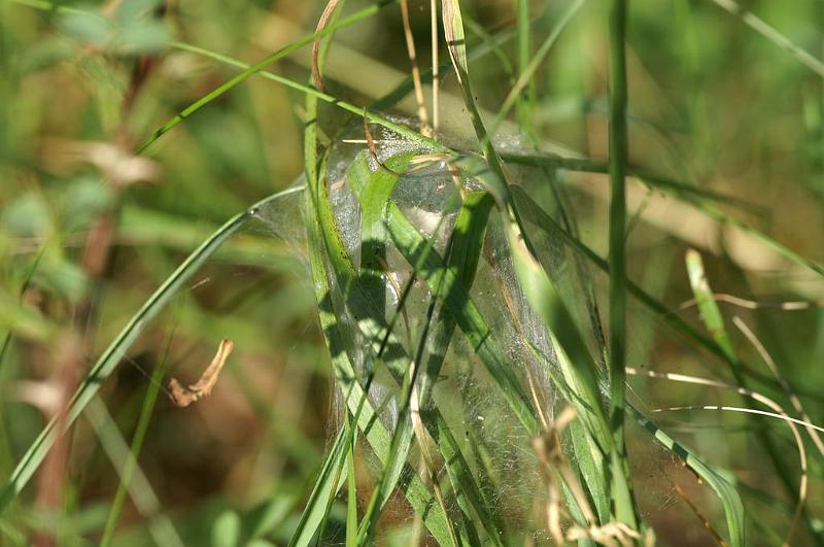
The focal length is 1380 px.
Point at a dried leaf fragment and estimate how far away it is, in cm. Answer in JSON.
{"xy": [204, 379], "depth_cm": 24.2}
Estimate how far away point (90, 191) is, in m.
0.283
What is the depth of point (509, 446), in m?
0.230
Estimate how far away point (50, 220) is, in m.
0.286
